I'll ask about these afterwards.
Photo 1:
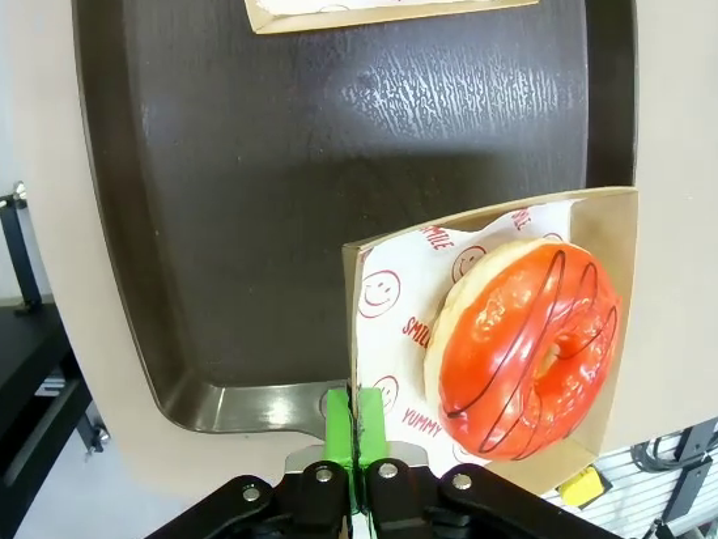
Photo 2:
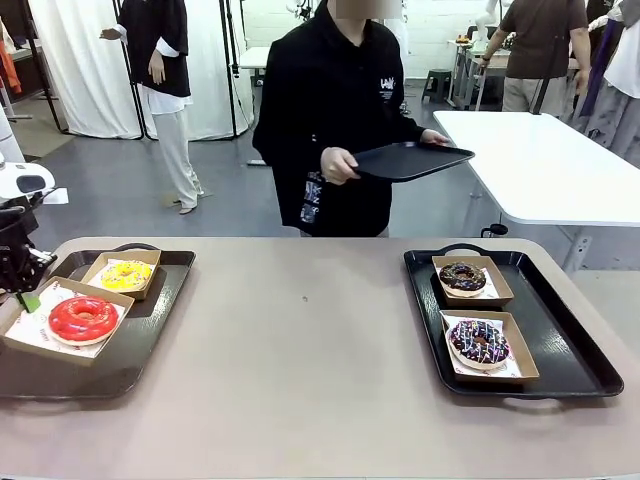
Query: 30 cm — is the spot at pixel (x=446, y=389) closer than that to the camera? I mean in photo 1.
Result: yes
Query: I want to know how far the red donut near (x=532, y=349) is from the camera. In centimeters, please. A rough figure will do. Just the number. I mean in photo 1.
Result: 15
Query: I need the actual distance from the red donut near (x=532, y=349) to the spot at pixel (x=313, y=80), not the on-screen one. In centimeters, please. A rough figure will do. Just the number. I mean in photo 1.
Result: 17
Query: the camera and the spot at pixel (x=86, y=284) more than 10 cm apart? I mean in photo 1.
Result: yes
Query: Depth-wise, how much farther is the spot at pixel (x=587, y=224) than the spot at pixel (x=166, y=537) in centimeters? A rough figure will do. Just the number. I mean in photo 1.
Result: 11
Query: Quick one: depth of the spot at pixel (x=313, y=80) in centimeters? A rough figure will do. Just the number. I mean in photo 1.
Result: 23
